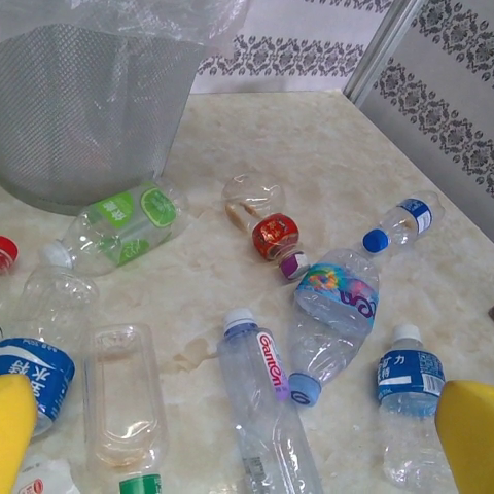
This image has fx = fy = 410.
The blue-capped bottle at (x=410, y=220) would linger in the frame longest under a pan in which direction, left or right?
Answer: right
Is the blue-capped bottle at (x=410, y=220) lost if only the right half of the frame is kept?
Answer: no
